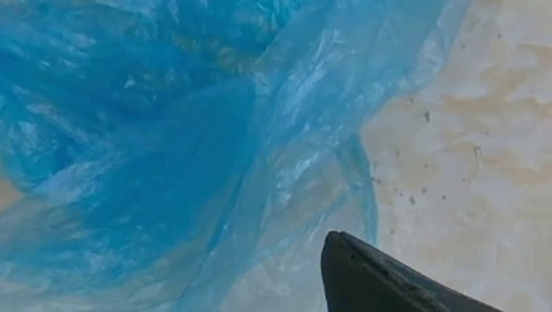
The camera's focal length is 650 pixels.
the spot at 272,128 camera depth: 0.29 meters.
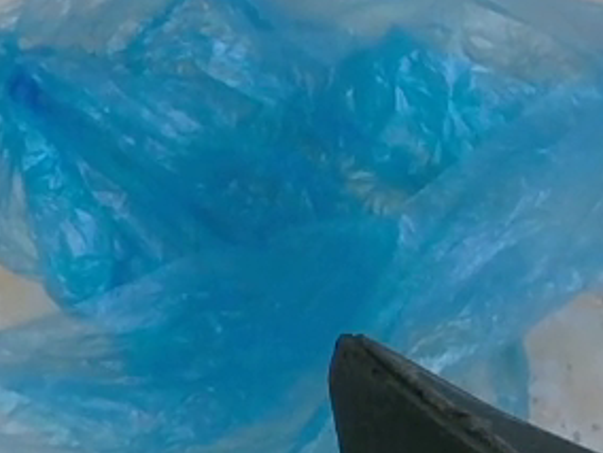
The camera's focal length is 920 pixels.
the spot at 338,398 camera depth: 0.15 meters.
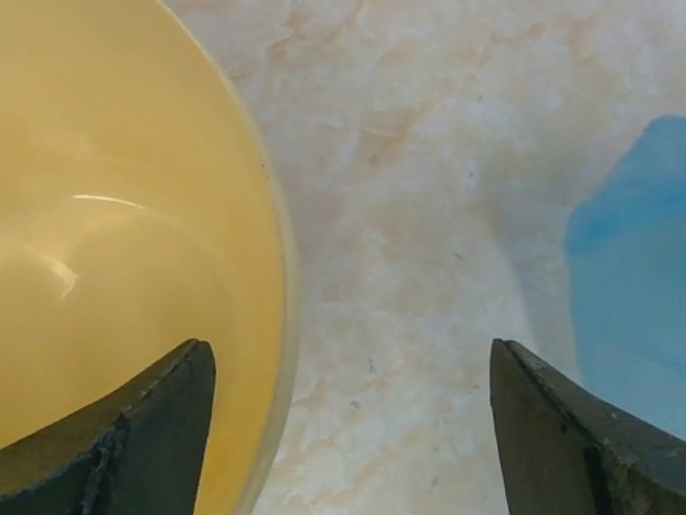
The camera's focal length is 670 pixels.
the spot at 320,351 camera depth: 0.42 meters.
